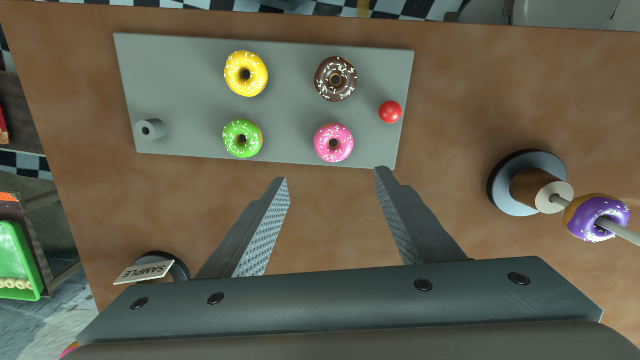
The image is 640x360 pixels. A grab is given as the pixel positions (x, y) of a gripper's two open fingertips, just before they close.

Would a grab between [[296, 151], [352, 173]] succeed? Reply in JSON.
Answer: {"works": false, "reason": "slips"}

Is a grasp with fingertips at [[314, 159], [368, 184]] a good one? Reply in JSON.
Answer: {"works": false, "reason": "slips"}

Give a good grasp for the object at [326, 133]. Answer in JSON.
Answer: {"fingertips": [[306, 141], [361, 139]]}

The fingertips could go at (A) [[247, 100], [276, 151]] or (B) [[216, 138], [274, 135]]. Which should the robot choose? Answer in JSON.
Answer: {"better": "B", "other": "slips"}

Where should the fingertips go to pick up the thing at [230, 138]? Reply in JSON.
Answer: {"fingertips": [[229, 111], [260, 160]]}

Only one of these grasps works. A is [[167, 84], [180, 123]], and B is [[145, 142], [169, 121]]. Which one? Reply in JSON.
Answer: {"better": "B", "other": "misses"}

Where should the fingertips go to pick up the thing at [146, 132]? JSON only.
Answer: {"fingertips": [[146, 110], [161, 146]]}

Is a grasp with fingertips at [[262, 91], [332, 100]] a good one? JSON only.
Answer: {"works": false, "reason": "finger_hits_object"}

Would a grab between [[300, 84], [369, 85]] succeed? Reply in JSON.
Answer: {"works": true}

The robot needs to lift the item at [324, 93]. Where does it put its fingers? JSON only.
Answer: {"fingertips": [[307, 67], [362, 91]]}

